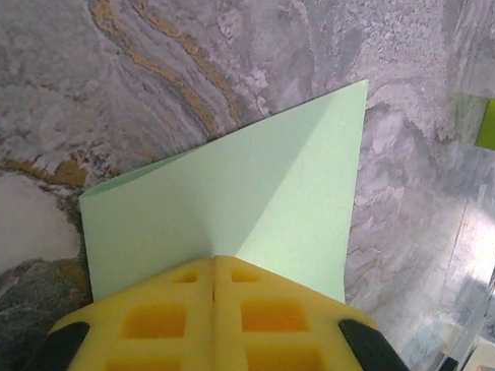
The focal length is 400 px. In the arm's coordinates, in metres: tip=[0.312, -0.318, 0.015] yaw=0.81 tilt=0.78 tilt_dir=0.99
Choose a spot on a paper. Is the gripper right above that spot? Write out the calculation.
Paper: at (260, 191)
Going straight down, the gripper lands at: (206, 277)
Offset right in the picture: about 0.019 m
Offset up in the picture: about 0.017 m
Picture right, in the arm's axes = (cos(yaw), sin(yaw)) = (cos(0.81), sin(0.81)) = (0.689, 0.724)
Picture up, in the arm's axes = (-sin(yaw), cos(yaw)) = (-0.724, 0.689)
Move = offset right * picture right + offset up * picture up = 0.019 * (0.689, 0.724) + 0.017 * (-0.724, 0.689) = (0.001, 0.025) m
Target = tip + move = (0.312, -0.318) + (0.001, 0.025) = (0.313, -0.293) m
Distance to move = sqrt(0.001^2 + 0.025^2) = 0.025 m
Lined up (within 0.02 m)? 0.025 >= 0.02, so no
